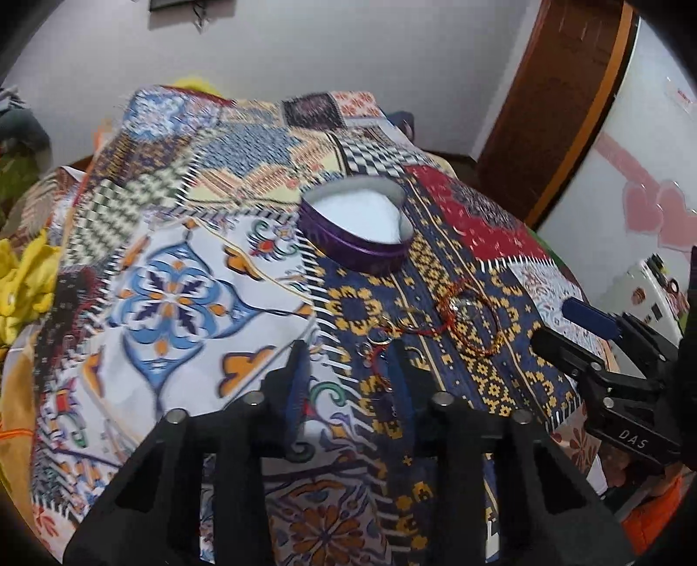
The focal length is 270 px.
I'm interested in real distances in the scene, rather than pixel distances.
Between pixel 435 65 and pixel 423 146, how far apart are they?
62.8 centimetres

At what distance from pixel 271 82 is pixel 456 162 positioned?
5.013 ft

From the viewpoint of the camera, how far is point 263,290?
0.583ft

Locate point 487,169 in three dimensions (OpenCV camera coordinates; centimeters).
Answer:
(108.1, -87.5, 177.9)

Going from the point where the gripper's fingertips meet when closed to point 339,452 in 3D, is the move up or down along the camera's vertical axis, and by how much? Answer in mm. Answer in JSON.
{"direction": "down", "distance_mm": 42}

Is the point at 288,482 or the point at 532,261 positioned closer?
the point at 288,482

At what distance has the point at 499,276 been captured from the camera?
0.733 feet

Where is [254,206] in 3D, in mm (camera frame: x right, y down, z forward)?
(-86, -68, 226)

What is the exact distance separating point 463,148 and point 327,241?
2.130 m

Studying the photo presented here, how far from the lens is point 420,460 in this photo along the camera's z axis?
0.390ft

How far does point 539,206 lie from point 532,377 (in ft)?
3.706

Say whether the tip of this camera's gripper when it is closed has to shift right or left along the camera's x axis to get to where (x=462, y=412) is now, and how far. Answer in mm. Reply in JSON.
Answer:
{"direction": "right", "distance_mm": 35}

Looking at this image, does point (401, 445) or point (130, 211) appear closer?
point (401, 445)

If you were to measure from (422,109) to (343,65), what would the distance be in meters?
0.630

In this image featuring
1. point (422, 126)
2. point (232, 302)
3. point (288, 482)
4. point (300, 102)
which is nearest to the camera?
point (288, 482)

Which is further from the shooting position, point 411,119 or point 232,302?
point 411,119

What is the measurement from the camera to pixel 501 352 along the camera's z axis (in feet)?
0.577

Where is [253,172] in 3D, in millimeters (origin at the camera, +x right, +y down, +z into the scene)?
(-100, -113, 250)

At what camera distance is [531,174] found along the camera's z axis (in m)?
1.403

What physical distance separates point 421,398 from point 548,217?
1.270 m

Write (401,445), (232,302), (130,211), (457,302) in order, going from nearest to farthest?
(401,445), (232,302), (457,302), (130,211)

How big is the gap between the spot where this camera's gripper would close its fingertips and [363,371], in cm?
3.3

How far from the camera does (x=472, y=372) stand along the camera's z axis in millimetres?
161

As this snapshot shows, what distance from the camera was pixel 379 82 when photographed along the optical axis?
1194 millimetres

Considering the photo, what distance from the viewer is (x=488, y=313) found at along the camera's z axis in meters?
0.196

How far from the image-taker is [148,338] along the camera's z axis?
108 mm

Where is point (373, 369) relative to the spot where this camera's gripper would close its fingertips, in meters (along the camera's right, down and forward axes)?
(0.015, 0.020, 0.027)
